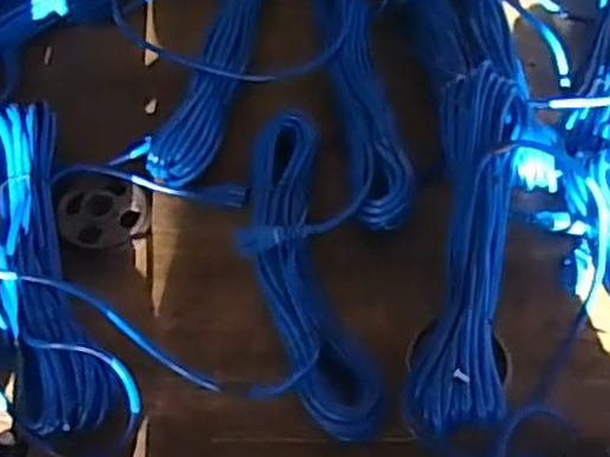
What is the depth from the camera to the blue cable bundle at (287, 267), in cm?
72.2
